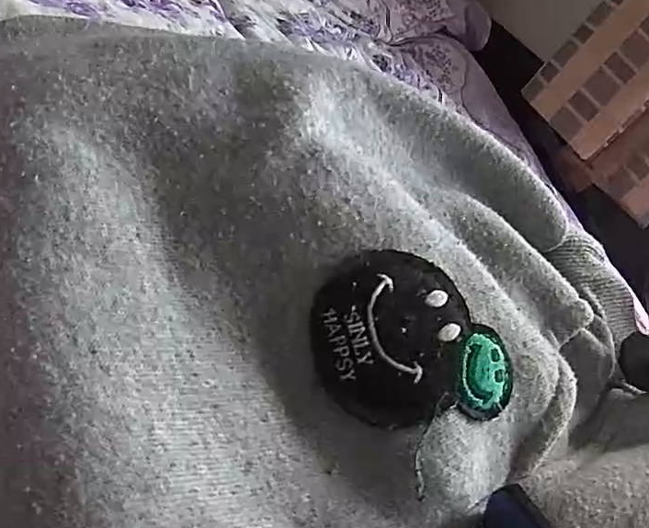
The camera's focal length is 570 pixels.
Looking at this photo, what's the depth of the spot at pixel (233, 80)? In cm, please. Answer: About 13 centimetres.
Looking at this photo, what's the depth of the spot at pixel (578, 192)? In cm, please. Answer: About 88 centimetres.
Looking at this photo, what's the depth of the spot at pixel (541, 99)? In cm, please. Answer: About 79 centimetres.
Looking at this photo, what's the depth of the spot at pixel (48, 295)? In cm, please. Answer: About 8 centimetres.
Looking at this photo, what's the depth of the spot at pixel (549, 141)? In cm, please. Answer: About 84 centimetres.
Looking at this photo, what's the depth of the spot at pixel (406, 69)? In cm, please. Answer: About 69 centimetres.
